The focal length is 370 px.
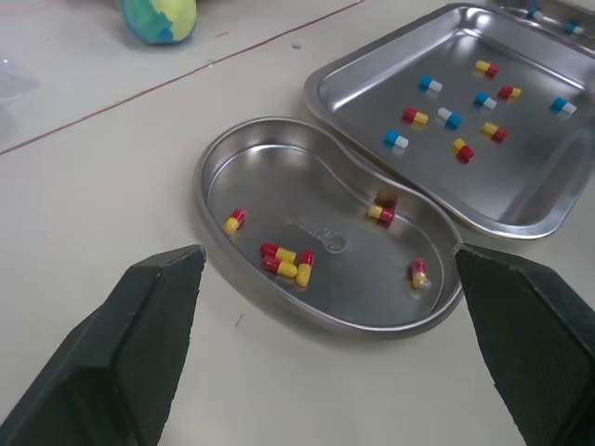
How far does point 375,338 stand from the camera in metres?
0.180

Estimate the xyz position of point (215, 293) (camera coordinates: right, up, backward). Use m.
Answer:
(-0.046, -0.037, -0.199)

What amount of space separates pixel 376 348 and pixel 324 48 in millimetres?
298

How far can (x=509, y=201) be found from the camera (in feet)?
0.888

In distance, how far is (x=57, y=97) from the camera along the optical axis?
27.8 centimetres

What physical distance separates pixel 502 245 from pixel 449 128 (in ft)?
0.402

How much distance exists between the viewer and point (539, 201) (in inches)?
10.31

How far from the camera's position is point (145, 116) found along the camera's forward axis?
27.6 centimetres

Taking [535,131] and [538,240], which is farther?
[535,131]

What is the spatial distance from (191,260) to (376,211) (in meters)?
0.170

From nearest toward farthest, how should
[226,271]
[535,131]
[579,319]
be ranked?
[579,319] < [226,271] < [535,131]

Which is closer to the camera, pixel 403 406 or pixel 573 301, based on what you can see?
pixel 573 301

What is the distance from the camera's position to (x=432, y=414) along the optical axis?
174 millimetres

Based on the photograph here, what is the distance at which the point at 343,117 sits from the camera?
30.6 cm

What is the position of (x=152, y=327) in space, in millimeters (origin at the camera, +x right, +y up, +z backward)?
(-28, -19, -69)

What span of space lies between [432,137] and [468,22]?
0.706ft

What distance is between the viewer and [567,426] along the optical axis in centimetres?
6.1

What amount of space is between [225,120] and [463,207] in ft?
0.605

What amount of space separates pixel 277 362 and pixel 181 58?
28.0 centimetres

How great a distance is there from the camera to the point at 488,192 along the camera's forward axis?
275mm

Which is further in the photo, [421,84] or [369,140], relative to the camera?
[421,84]

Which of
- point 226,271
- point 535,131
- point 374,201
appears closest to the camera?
point 226,271

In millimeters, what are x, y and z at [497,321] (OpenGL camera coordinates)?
(44, -21, -80)
